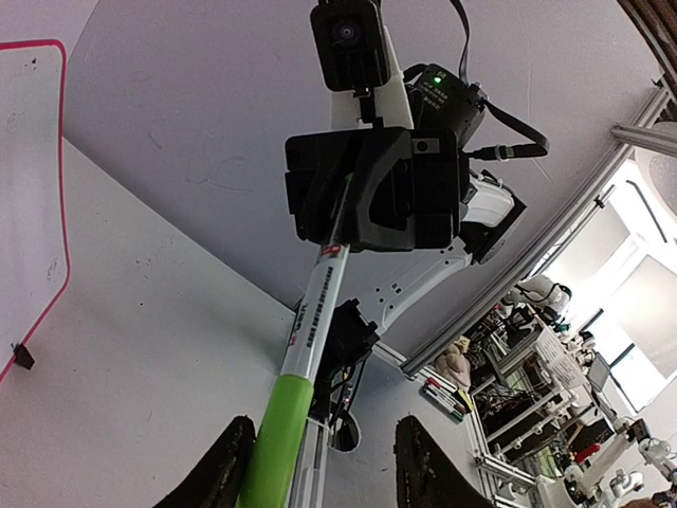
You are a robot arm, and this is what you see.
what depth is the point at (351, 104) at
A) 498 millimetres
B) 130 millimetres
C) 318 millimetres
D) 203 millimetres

D)

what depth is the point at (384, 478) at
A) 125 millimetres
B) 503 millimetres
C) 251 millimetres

B)

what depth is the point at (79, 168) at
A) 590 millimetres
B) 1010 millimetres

A)

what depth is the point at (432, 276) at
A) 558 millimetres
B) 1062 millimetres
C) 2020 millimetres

A)

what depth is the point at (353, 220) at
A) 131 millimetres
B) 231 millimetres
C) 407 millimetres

A)

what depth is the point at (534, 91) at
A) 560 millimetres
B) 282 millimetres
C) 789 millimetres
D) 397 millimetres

A)

